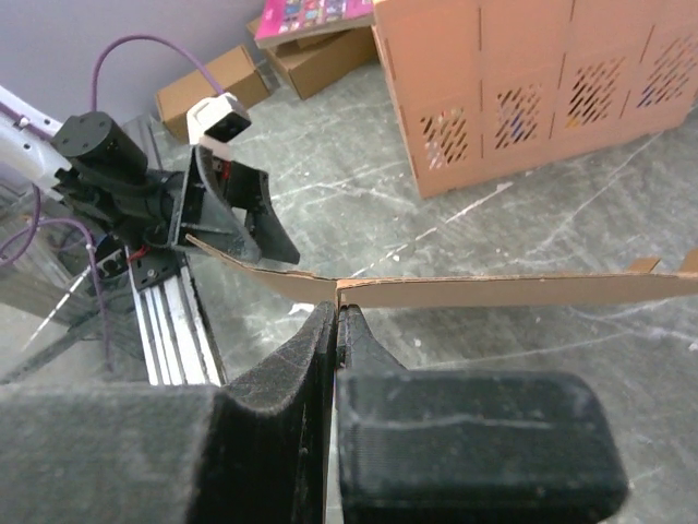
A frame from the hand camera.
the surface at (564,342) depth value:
441 mm
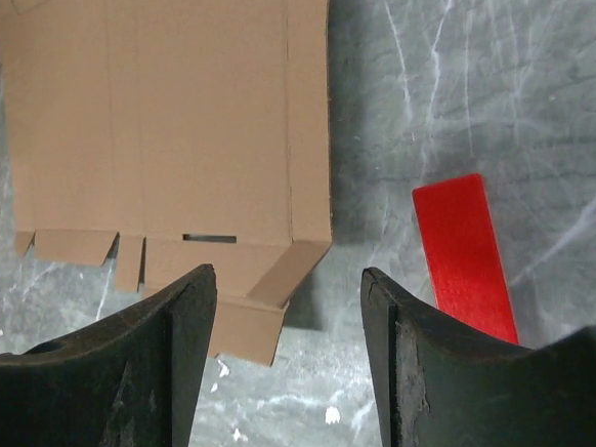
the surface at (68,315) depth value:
353 mm
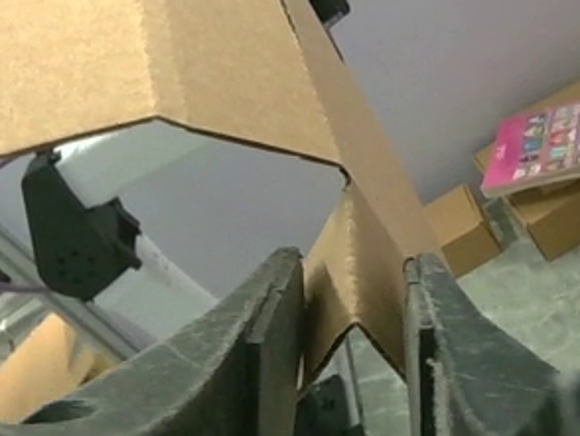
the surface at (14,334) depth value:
1588 mm
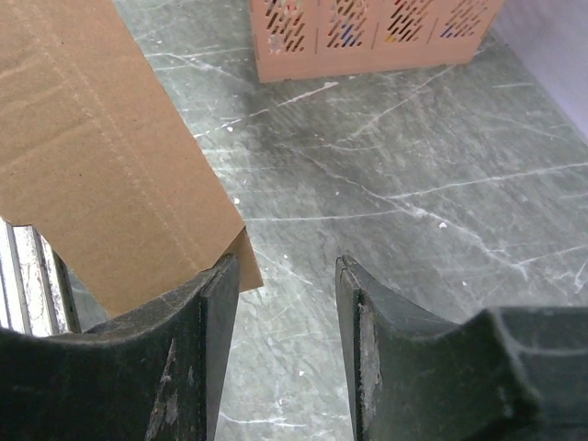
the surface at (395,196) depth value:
476 mm
